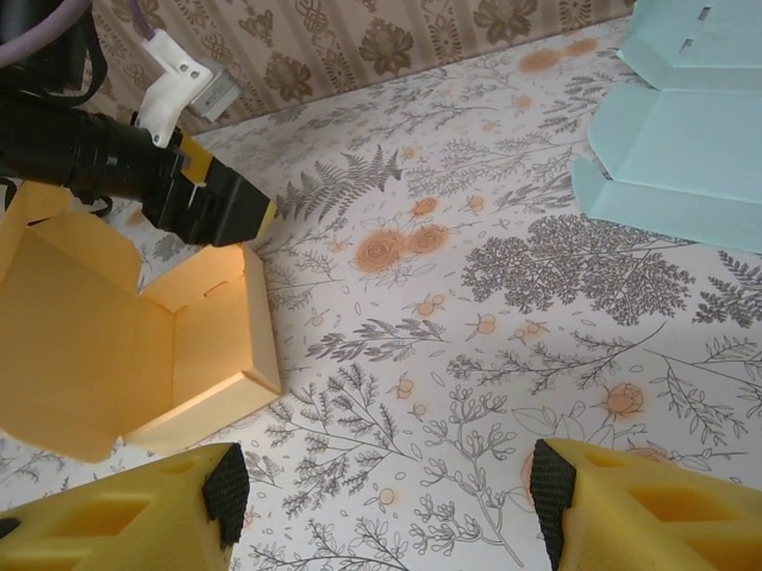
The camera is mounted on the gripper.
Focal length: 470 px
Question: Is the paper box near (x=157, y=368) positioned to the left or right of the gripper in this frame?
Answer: Left.

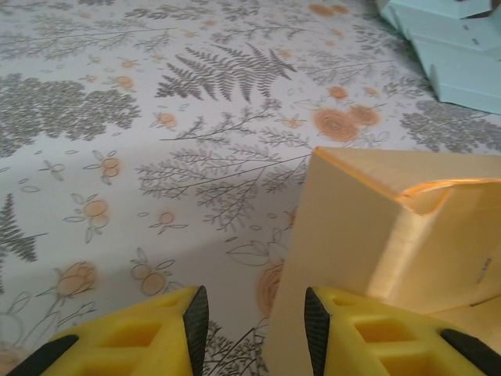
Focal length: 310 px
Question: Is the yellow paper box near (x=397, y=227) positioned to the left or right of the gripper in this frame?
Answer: Right.

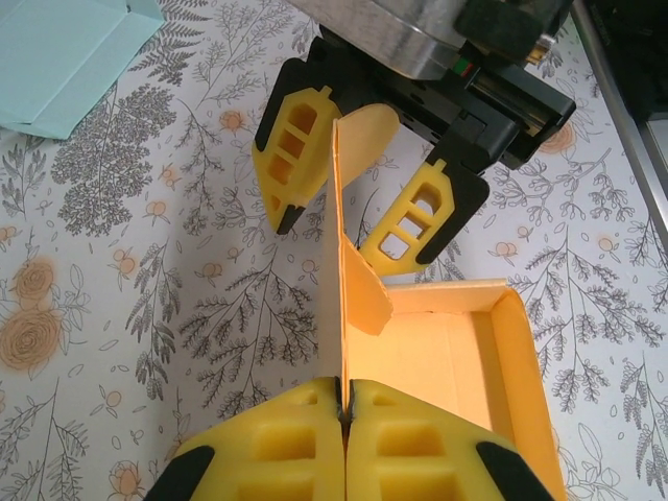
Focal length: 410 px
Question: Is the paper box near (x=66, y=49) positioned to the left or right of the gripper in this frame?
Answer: Left.

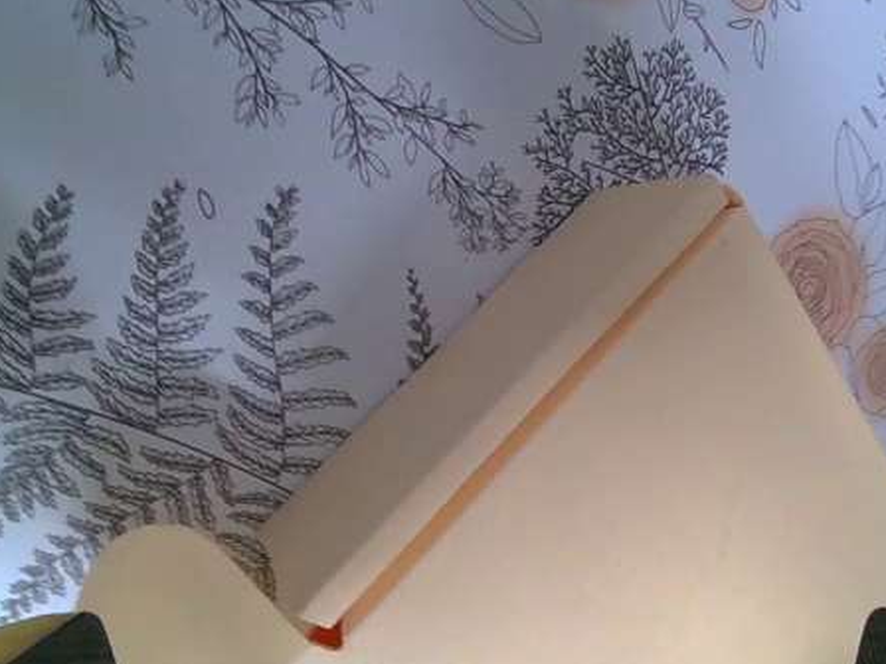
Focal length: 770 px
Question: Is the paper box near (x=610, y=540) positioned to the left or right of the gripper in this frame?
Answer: Right.

